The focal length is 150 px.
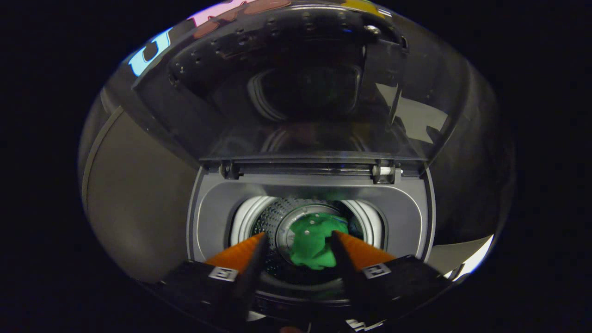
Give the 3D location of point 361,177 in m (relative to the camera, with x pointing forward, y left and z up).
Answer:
(0.186, -0.082, -0.007)

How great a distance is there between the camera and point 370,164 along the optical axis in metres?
0.181

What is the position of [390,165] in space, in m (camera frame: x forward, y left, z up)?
(0.172, -0.119, 0.011)

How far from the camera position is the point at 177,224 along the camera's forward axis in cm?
21.0

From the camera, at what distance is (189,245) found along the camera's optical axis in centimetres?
19.7

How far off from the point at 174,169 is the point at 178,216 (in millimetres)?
108

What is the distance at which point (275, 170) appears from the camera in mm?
213

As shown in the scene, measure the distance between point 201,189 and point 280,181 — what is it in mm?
172

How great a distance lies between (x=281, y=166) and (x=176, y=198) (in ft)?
0.749

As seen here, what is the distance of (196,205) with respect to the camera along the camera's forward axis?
0.778 feet

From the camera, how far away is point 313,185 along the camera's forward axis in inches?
7.66

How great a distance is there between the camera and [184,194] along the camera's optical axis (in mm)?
244

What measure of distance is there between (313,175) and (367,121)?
0.347 ft

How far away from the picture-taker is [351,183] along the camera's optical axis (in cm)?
18.6
